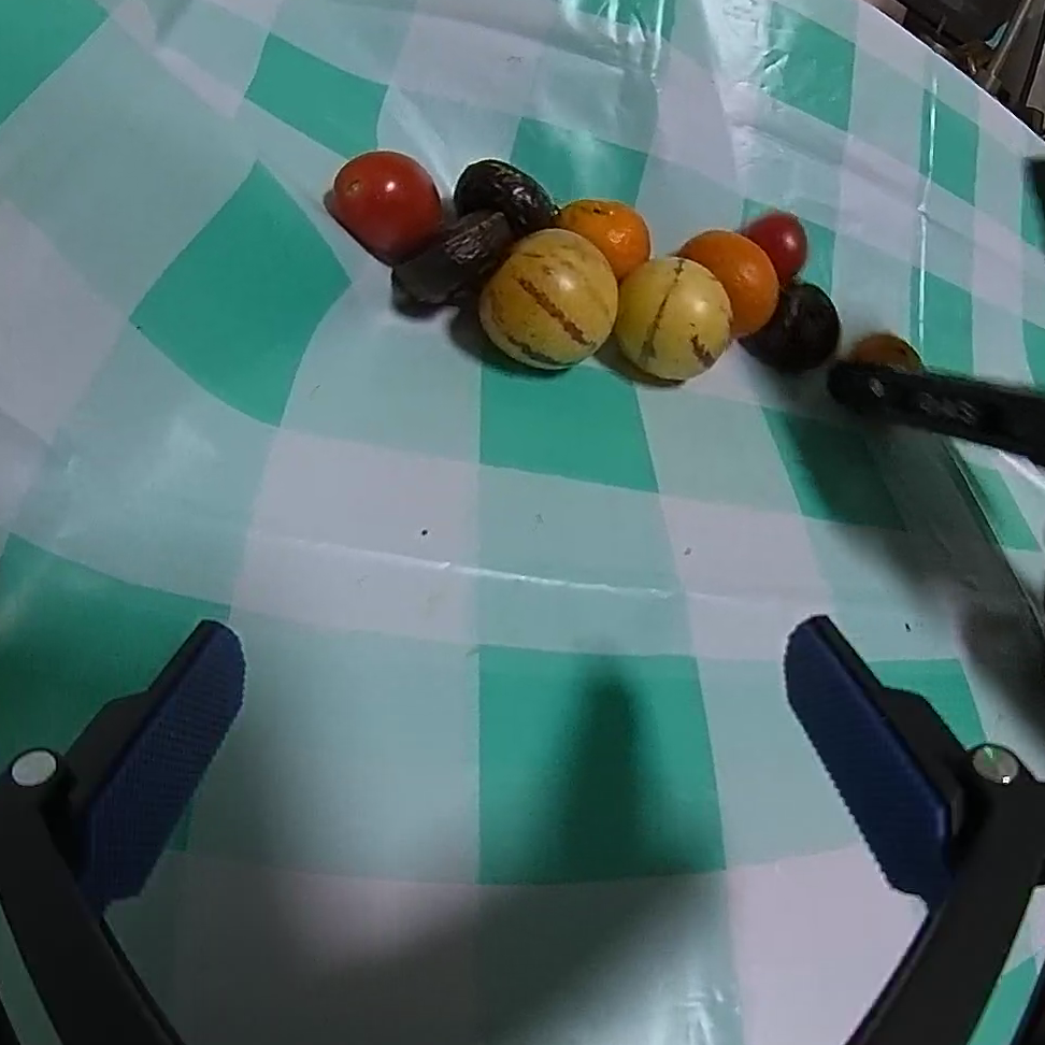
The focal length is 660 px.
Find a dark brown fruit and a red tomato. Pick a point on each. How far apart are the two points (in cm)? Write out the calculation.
Dark brown fruit: pixel (468, 251), depth ≈ 21.0 cm
Red tomato: pixel (385, 198), depth ≈ 20.0 cm
Offset in the image plane ≈ 3.1 cm
Depth offset = 21.0 − 20.0 = 1.0 cm
Total distance = √(offset in the image plane² + depth offset²) = √(3.1² + 1.0²) = 3.3 cm
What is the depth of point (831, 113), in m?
0.283
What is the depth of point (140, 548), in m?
0.135
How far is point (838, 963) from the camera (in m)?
0.108
